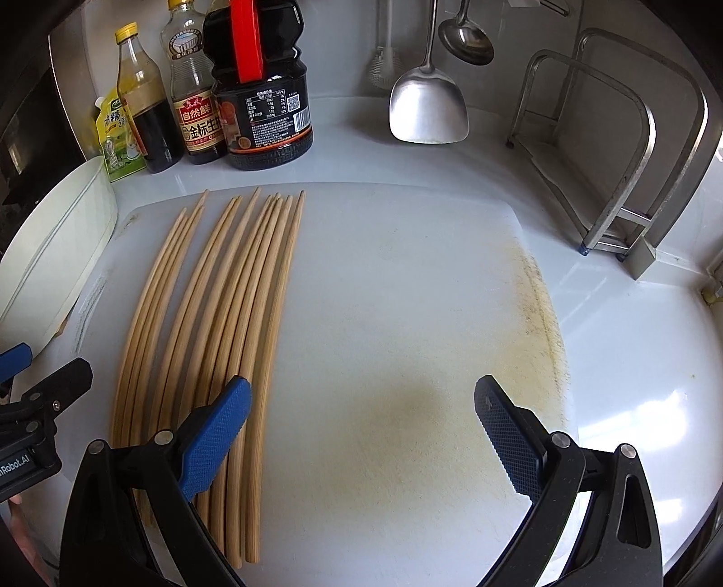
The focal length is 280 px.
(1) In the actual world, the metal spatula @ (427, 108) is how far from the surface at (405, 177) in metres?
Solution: 0.098m
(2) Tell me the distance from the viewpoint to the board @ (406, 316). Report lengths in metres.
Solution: 0.150m
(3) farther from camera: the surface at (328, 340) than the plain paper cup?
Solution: I don't see the plain paper cup anywhere in the frame.
